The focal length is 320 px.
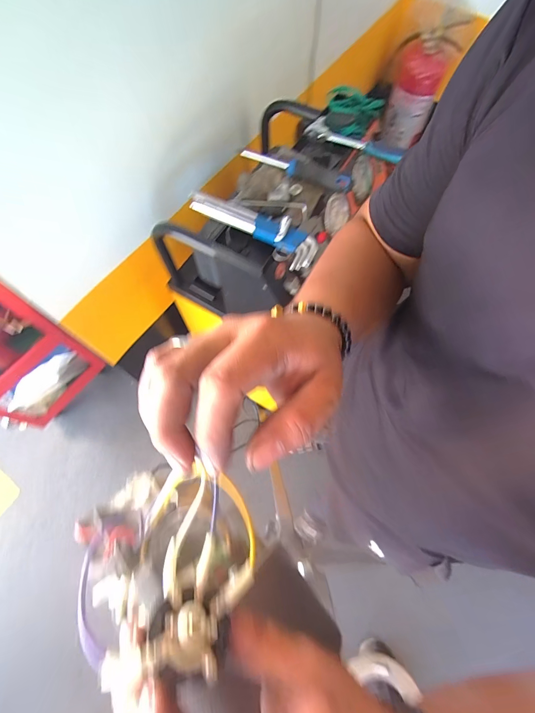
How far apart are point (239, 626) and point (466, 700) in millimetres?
155

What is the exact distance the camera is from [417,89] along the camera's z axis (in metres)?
1.072

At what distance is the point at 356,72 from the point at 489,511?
131.6cm

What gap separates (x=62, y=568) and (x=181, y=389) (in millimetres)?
1546

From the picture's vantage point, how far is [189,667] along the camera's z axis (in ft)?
0.475

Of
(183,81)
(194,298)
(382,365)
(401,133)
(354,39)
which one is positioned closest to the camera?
(382,365)

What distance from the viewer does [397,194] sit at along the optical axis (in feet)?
0.993

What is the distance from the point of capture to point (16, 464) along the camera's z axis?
4.123ft

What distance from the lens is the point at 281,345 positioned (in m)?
0.165

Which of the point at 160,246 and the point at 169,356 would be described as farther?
the point at 160,246

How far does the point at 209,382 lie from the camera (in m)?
0.146

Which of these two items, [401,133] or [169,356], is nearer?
[169,356]

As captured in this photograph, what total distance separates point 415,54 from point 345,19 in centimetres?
31.2

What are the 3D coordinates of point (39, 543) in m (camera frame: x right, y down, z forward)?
(-0.869, 0.712, 1.217)

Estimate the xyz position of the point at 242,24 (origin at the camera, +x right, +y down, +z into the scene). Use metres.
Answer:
(-0.042, -0.570, 0.542)

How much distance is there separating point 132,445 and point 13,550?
53.0 centimetres

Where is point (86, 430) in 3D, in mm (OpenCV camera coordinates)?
(-791, 322, 1387)

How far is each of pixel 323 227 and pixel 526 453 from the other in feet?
1.543

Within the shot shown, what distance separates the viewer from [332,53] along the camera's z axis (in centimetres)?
90.8

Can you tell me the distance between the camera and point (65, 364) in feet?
4.010

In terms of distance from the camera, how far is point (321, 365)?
0.180 metres

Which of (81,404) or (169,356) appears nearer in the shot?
(169,356)

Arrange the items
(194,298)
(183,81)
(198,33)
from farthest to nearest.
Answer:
(194,298)
(183,81)
(198,33)
